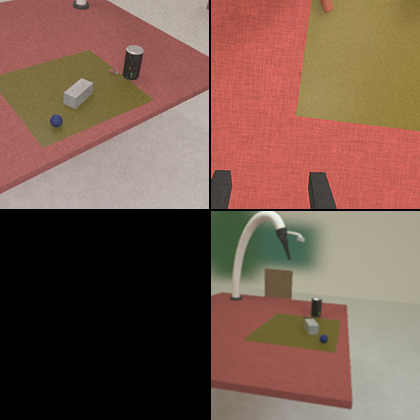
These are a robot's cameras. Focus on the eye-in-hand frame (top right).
nearest pick (point [417, 82], the plug at [325, 0])	The plug at [325, 0]
line length point [296, 57] to the plug at [325, 0]	0.10 metres
sensor-to-point [362, 50] distance	0.45 metres
